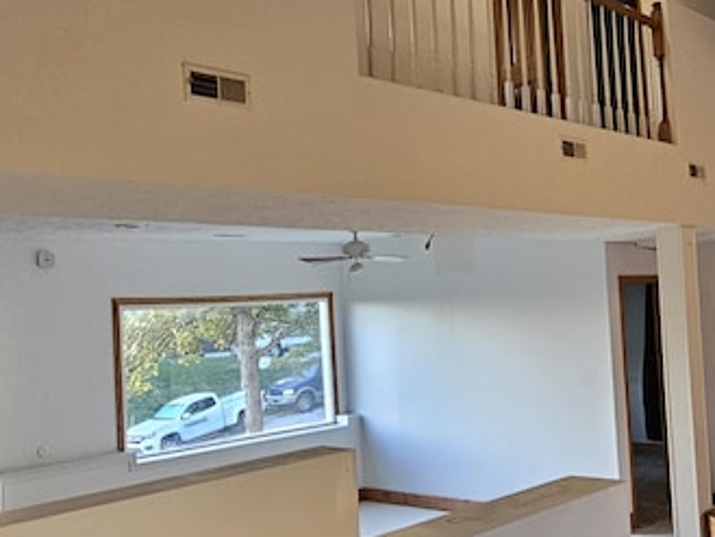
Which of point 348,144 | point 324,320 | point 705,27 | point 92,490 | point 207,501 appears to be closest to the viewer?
point 348,144

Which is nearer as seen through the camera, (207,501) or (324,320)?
(207,501)

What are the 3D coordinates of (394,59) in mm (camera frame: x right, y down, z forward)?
(186, -1018, 4128)

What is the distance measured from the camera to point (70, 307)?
22.6ft

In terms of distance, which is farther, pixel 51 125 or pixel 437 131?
pixel 437 131

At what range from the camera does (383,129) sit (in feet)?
11.8

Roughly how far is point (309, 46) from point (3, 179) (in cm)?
121

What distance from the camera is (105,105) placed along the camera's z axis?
2.82m

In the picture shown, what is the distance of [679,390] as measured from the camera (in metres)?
5.27

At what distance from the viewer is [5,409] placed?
646 cm

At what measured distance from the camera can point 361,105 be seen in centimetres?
353

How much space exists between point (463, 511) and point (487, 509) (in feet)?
0.27

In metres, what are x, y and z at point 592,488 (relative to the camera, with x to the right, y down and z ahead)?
(0.88, 0.83, 3.06)

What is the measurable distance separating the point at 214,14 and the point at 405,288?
5056mm

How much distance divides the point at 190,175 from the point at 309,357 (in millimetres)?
5634

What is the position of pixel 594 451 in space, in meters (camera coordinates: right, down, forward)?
(1.81, 1.41, 6.26)

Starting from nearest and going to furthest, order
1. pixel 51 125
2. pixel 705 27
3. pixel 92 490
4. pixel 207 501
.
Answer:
pixel 51 125 → pixel 207 501 → pixel 705 27 → pixel 92 490

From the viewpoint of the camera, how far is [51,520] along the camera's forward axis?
369 cm

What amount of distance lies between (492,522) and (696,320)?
3.29m

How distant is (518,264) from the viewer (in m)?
6.84

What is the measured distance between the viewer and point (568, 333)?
254 inches

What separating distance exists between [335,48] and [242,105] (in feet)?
1.73

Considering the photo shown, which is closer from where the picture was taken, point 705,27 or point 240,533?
point 240,533
